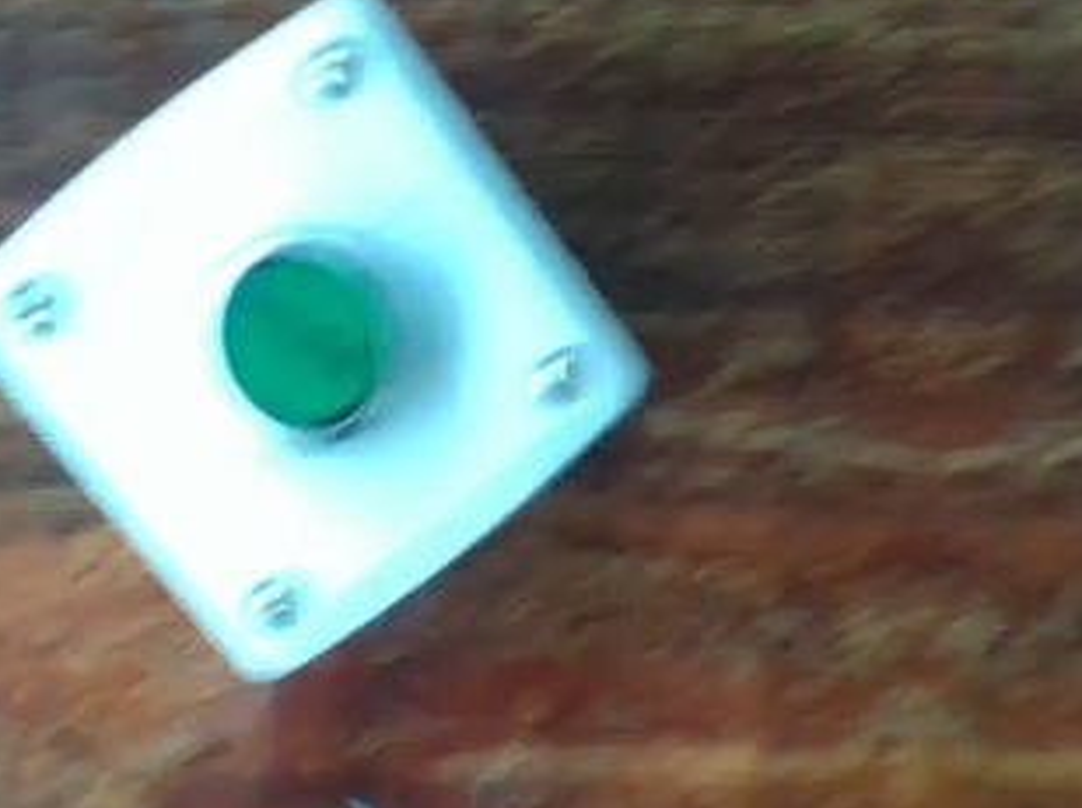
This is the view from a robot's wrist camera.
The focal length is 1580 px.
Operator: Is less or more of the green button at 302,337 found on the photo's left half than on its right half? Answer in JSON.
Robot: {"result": "more"}
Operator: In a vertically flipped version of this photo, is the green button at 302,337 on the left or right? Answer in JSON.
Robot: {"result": "left"}
